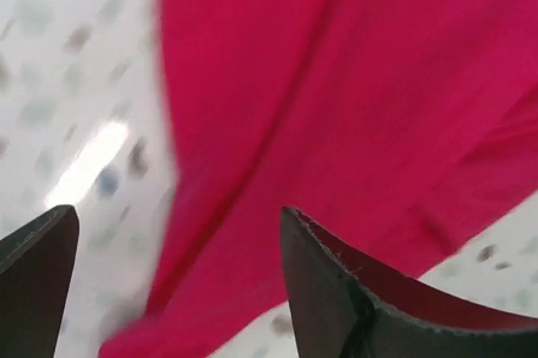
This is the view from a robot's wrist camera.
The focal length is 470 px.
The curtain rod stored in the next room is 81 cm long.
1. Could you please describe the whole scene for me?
A piece of bright red fabric with soft folds lies across a pale, speckled surface. Two dark gripper fingers reach in from the bottom of the view, and a bright glare shows on the surface at the left. The picture is somewhat blurry.
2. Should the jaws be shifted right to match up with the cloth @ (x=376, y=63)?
yes
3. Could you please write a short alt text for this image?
Dark gripper fingers hover over a crumpled red cloth on a speckled white surface.
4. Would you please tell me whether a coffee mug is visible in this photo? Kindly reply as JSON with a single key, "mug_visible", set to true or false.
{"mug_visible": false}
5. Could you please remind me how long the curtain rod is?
The curtain rod is 81 cm long.
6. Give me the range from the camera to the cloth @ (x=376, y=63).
24.8cm
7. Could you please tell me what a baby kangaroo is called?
A joey
